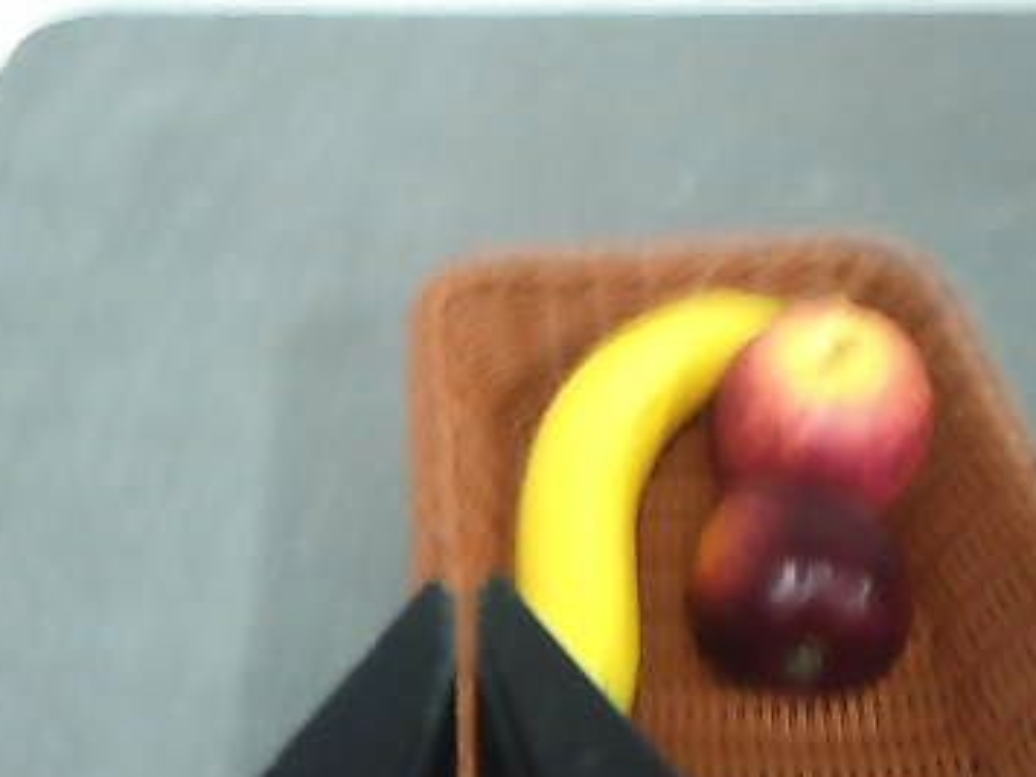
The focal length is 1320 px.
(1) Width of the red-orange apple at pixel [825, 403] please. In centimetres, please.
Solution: 6.8cm
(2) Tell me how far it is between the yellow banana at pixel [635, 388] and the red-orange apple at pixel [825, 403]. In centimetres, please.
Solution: 6.6cm
